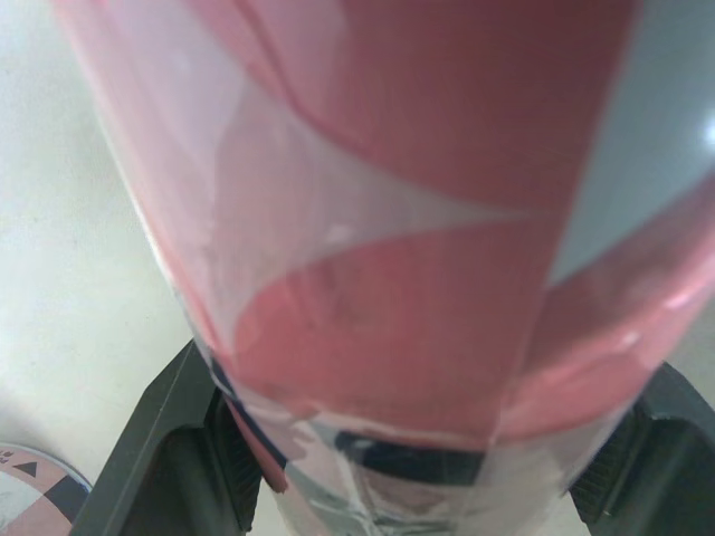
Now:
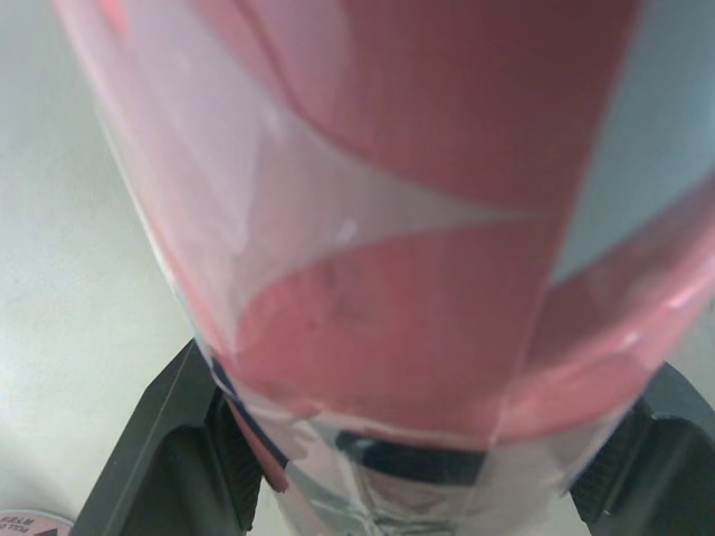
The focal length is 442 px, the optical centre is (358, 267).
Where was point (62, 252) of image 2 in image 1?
[58, 221]
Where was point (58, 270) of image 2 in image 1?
[55, 239]
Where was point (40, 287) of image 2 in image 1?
[37, 255]
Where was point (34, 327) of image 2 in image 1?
[30, 295]
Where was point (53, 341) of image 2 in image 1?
[48, 309]
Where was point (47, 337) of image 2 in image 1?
[43, 305]
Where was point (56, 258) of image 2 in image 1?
[53, 226]
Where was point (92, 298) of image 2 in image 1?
[88, 268]
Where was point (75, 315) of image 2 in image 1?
[71, 284]
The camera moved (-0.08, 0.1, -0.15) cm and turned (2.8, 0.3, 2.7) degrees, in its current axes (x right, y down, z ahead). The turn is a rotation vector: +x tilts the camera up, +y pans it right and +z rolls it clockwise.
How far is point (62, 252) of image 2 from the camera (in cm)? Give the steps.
In image 1: (58, 221)
Lens distortion: small
Without the rotation = (58, 221) rotated by (-2.8, -0.3, -2.7) degrees = (54, 257)
Parallax in x = 54 − 62 = -8 px, too small to triangulate
Depth ≈ 11.3 cm
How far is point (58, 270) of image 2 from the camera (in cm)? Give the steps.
In image 1: (55, 239)
Lens distortion: small
Without the rotation = (55, 239) rotated by (-2.8, -0.3, -2.7) degrees = (51, 275)
Parallax in x = 51 − 58 = -7 px, too small to triangulate
Depth ≈ 11.4 cm
